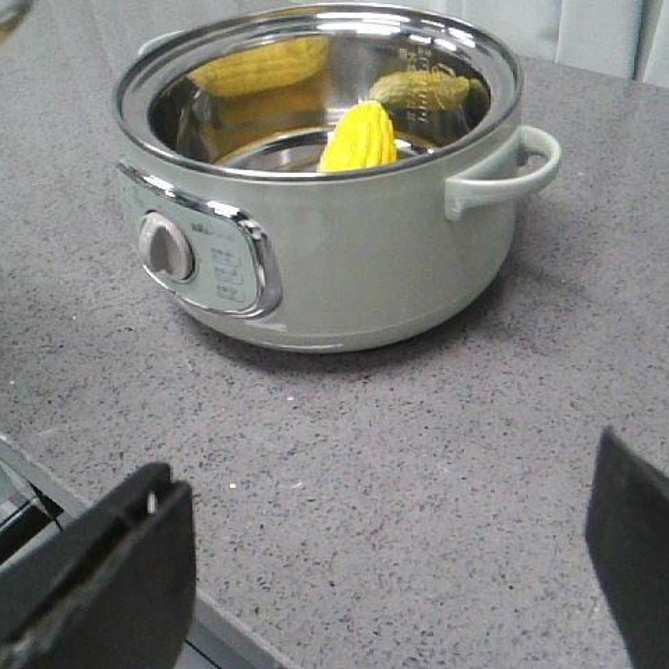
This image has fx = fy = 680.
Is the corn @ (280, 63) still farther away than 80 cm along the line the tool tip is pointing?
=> no
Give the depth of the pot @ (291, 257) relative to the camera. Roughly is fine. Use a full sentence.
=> The picture puts the pot at a depth of 35 cm.
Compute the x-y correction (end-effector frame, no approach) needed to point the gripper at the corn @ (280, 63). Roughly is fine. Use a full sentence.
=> The horizontal and vertical correction to target the corn @ (280, 63) is 7 cm to the left and 7 cm up.
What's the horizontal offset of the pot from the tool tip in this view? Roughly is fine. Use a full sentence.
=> The lateral move that lines the hand up with the pot is 5 cm to the left.
